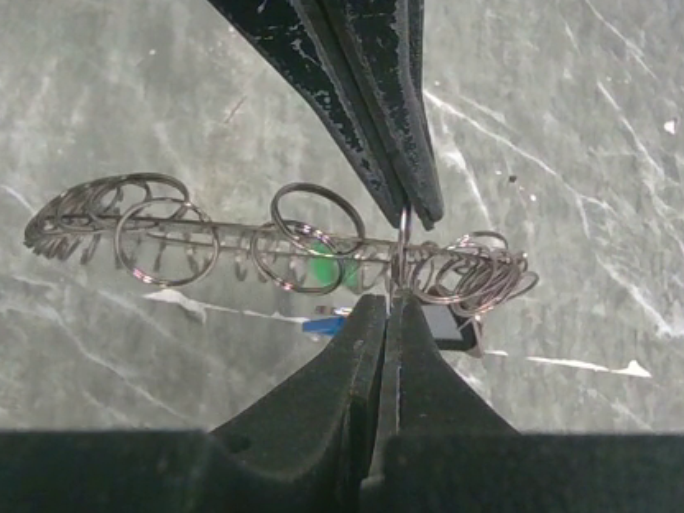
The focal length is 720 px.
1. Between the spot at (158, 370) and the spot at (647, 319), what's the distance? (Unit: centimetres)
Around 31.7 centimetres
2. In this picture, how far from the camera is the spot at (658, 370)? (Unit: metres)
Around 0.472 metres
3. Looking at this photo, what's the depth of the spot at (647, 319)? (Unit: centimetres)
Around 47.2 centimetres
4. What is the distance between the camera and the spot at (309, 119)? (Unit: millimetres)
Around 403 millimetres
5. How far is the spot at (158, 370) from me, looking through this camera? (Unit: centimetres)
Around 36.7 centimetres
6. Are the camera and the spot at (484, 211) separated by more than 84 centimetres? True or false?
False
